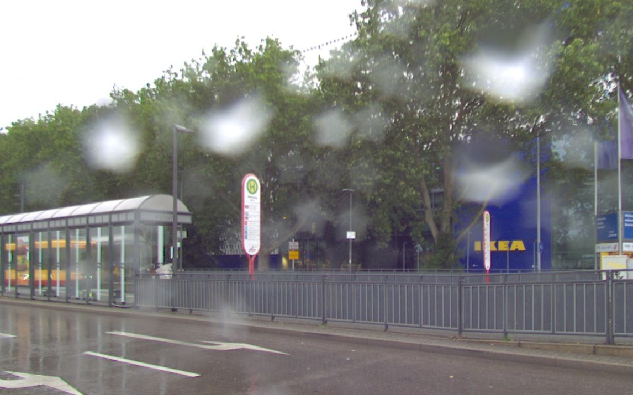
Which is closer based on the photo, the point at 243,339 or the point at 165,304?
the point at 243,339

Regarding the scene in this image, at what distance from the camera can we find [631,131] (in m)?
29.3

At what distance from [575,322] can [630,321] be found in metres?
0.68

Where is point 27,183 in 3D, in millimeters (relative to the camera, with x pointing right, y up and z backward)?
(-30805, 1358, -59931)

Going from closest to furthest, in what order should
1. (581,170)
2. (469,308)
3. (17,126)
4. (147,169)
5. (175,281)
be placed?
1. (469,308)
2. (175,281)
3. (581,170)
4. (147,169)
5. (17,126)

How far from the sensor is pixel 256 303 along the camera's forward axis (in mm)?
11494

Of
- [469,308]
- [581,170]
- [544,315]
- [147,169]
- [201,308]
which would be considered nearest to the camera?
[544,315]

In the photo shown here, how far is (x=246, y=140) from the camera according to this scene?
40.3 metres

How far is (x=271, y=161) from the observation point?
45310mm

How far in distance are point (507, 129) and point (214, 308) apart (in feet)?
67.0

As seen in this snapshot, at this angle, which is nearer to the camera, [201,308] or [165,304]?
[201,308]

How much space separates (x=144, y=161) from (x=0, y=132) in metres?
34.4

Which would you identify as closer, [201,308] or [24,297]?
[201,308]

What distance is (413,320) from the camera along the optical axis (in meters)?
8.93

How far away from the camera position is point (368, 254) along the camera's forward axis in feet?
196

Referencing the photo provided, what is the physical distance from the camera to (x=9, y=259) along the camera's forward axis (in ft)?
68.5

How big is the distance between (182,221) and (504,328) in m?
10.6

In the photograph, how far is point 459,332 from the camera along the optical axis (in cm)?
844

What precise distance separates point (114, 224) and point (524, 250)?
163ft

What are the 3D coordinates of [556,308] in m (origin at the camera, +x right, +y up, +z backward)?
(3.33, -1.49, -7.44)

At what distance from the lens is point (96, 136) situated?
184 feet

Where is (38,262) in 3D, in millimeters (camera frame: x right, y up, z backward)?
(-9473, -2198, -18941)

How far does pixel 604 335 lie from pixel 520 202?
177 ft
